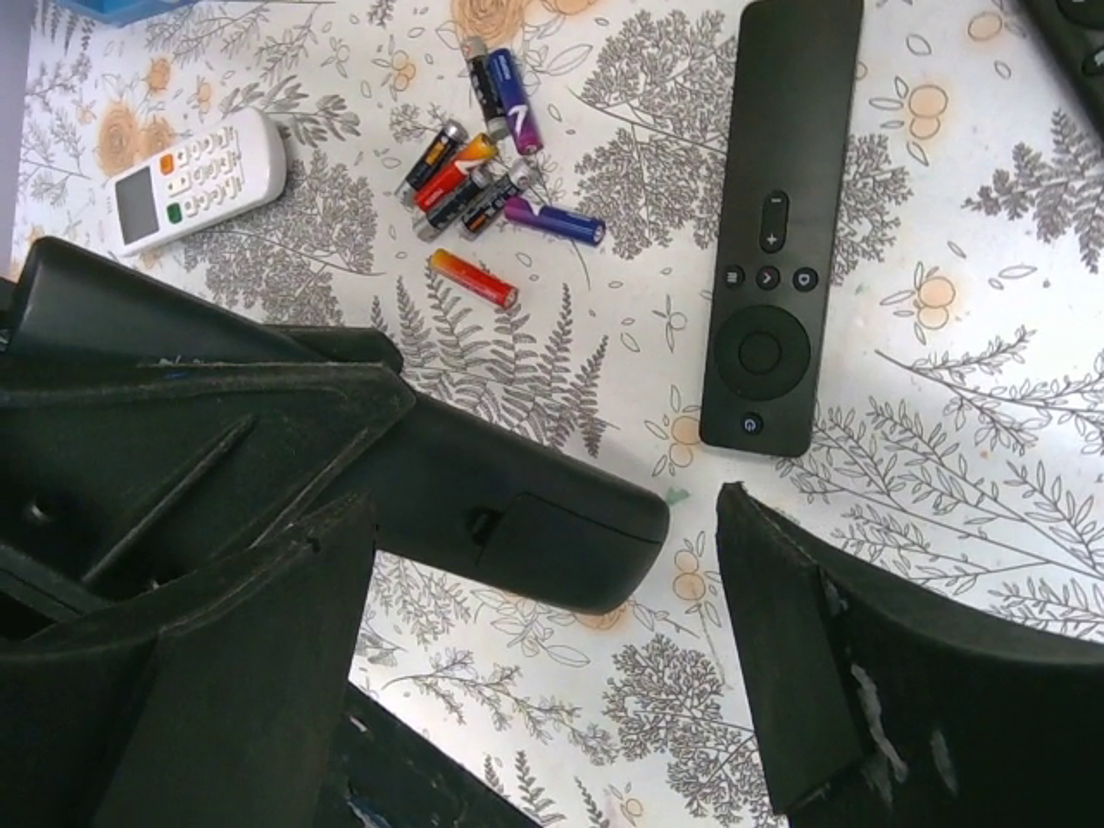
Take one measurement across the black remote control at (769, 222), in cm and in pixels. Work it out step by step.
Physical span ≈ 3.7 cm
Edges: (721, 217), (834, 229)
Apparent span = √((834 − 721)² + (229 − 217)²) = 114 px
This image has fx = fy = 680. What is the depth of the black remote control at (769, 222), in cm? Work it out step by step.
Depth = focal length × physical span / apparent span = 680 × 3.7 / 114 = 22.1 cm
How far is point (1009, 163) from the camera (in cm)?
20.2
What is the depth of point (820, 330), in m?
0.221
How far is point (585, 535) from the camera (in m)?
0.200
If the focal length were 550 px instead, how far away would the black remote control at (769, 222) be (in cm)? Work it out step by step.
Depth = focal length × physical span / apparent span = 550 × 3.7 / 114 = 17.9 cm
